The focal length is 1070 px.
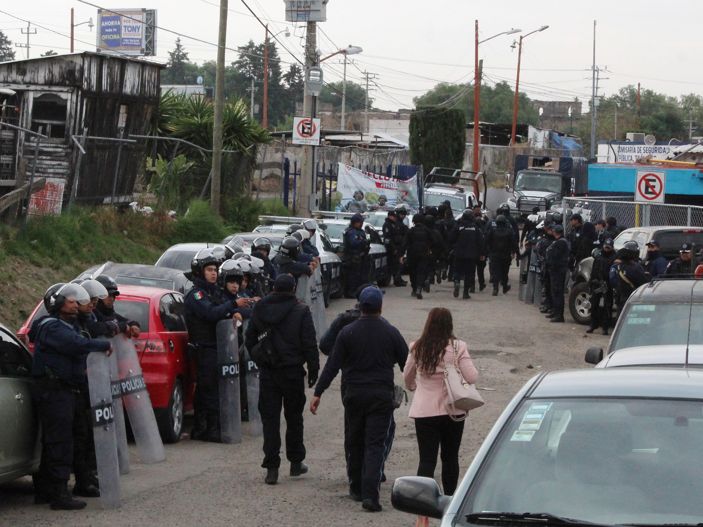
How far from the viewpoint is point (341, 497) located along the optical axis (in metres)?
8.79

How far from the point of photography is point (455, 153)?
62.9m

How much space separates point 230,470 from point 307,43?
2348 cm

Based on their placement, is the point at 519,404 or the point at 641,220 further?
the point at 641,220

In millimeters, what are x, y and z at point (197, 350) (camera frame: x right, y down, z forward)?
(-1544, 874, 10784)

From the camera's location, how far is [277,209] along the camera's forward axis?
106 ft

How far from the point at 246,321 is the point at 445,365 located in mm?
3768

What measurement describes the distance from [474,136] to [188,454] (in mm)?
46826

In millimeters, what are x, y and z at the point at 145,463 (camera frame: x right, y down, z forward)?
(-1878, 1823, 9802)

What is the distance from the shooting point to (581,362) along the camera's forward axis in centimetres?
1614

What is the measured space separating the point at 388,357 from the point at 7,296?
9.62 metres

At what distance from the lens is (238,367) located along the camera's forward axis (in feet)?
35.1

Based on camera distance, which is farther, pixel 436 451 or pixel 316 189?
pixel 316 189

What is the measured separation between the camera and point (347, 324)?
8927 millimetres

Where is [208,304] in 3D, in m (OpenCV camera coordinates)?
(-1.41, 0.40, 10.60)

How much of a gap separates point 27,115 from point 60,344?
74.2 ft

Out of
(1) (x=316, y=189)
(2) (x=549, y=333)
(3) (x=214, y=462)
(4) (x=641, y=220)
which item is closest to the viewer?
(3) (x=214, y=462)

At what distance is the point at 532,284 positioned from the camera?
23.1 meters

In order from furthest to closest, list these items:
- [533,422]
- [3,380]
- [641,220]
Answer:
[641,220] → [3,380] → [533,422]

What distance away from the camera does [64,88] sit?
29.2 meters

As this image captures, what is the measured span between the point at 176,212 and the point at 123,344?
17655mm

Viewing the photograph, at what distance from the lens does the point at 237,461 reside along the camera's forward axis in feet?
33.1

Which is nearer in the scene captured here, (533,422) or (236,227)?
(533,422)
